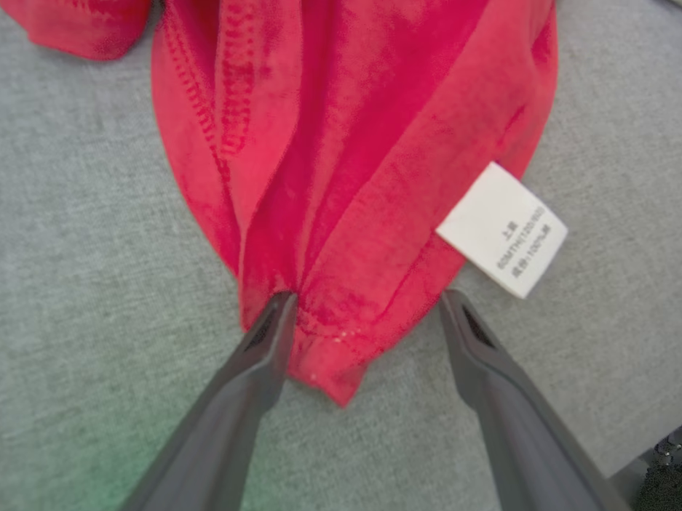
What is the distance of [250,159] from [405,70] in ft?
0.193

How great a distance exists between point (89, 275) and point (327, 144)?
72 mm

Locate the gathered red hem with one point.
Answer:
(346, 142)

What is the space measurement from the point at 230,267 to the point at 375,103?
68mm

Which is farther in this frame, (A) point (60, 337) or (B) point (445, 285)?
(B) point (445, 285)

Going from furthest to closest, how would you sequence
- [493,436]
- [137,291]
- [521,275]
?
[521,275] → [137,291] → [493,436]

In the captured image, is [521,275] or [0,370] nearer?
[0,370]

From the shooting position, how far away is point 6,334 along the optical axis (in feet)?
0.264

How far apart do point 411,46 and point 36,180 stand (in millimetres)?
114

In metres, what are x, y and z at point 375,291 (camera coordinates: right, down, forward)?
(0.010, 0.010, 0.102)

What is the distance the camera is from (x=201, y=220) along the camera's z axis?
0.314 feet

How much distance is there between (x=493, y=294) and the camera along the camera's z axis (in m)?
0.109

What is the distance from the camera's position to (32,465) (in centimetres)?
7.3

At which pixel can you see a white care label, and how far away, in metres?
(502, 230), 0.110 metres

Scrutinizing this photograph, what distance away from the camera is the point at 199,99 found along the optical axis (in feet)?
0.338

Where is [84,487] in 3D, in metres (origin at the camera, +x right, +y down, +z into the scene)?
(-0.056, 0.050, 0.075)

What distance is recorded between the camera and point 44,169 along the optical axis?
94mm

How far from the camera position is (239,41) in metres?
0.099

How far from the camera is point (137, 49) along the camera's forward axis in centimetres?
11.1
